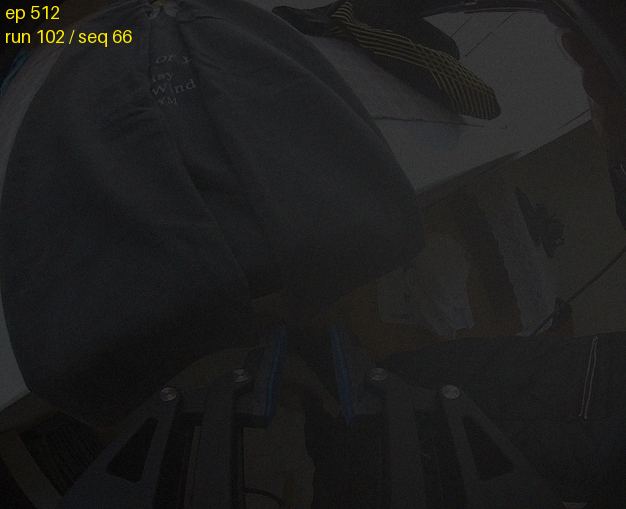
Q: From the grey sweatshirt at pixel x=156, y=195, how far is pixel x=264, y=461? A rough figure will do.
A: 118cm
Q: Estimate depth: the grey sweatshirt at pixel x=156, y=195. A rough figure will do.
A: 9cm
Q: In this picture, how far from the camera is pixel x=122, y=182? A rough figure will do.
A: 8cm
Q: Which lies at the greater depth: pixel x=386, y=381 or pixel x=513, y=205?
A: pixel x=513, y=205
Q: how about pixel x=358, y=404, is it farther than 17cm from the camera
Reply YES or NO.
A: NO
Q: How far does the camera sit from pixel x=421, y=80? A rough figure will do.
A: 21cm
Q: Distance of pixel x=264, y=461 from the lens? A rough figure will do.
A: 81cm
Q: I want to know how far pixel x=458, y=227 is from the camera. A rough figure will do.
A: 91cm
